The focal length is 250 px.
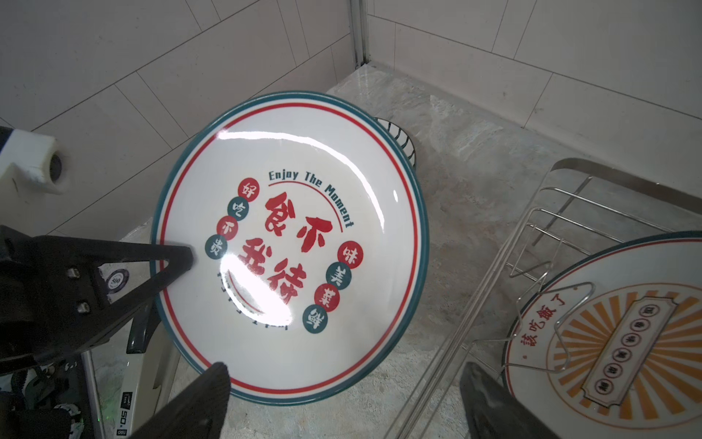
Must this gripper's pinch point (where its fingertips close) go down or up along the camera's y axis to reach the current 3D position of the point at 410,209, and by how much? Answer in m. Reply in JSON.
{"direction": "up", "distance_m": 0.066}

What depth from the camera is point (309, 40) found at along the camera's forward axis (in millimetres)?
528

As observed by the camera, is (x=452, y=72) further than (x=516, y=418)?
Yes

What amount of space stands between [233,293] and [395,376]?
0.202 metres

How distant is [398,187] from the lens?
6.19 inches

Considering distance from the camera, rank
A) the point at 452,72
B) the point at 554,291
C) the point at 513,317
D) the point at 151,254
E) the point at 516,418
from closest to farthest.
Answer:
the point at 516,418 < the point at 151,254 < the point at 554,291 < the point at 513,317 < the point at 452,72

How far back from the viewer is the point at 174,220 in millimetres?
192

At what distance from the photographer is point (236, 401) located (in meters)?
0.295

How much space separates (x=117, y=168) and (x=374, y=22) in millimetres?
584

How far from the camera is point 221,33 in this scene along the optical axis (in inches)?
16.91

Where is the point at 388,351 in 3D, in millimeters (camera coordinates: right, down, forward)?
(30, 65, 149)

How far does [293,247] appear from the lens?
182 millimetres

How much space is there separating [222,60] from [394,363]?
54.7 cm

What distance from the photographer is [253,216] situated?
0.191 m

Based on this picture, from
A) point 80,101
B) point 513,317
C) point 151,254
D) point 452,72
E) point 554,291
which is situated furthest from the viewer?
point 452,72

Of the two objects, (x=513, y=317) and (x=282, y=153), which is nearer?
(x=282, y=153)

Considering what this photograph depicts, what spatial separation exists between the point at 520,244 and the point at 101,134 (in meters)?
0.655

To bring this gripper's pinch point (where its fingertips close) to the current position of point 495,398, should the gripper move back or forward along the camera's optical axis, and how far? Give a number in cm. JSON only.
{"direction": "back", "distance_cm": 2.4}

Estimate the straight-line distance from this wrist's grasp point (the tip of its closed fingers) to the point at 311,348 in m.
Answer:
0.077

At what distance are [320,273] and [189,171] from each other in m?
0.127

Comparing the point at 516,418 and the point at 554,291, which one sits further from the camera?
the point at 554,291

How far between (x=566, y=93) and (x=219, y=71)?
0.573m

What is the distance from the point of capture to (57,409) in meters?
0.295

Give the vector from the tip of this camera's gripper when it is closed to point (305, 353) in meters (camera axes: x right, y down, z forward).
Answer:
(-0.021, 0.023, 0.072)

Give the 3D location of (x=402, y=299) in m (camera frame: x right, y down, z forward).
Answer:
(0.039, 0.036, 0.151)

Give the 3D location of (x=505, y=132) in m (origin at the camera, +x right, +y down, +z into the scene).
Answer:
(0.280, -0.163, 0.412)

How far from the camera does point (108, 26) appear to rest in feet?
1.141
